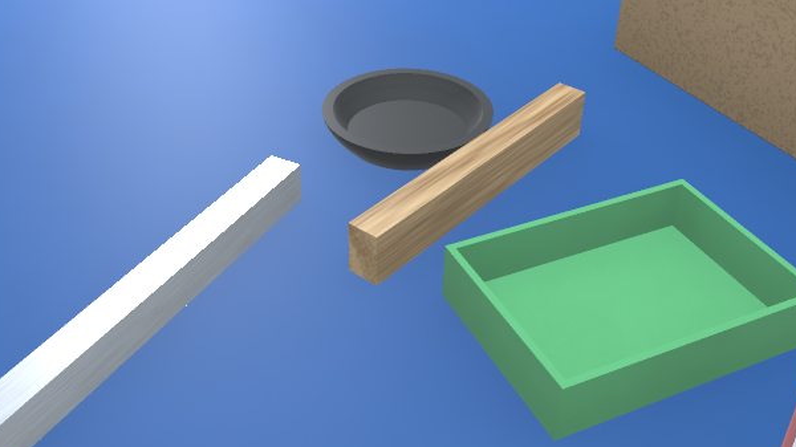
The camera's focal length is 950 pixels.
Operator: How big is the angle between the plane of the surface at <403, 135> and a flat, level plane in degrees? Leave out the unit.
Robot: 0
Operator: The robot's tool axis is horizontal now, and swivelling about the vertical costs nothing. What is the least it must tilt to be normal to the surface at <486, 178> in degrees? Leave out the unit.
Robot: 0
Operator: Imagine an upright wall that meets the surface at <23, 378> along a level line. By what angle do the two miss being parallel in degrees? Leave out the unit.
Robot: 90
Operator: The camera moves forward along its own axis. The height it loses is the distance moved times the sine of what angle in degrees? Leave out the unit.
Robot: 36
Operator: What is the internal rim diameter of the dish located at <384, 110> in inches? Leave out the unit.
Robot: 2
